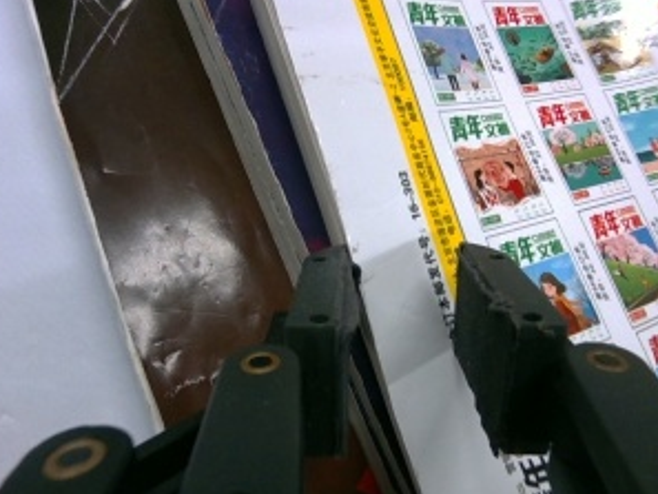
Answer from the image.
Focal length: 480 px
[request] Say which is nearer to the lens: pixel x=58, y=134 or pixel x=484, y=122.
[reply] pixel x=58, y=134
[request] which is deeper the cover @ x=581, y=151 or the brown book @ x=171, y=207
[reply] the cover
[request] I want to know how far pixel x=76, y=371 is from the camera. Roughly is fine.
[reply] approximately 12 cm
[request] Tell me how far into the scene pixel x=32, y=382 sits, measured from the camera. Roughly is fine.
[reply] approximately 12 cm
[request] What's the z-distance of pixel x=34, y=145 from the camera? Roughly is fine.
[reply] approximately 14 cm
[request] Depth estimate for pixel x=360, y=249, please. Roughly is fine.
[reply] approximately 13 cm
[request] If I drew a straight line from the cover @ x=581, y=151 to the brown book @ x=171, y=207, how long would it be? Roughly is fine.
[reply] approximately 14 cm
